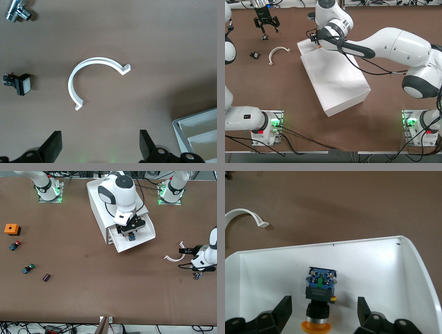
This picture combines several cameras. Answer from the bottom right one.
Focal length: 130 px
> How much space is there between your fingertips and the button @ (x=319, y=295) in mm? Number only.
11
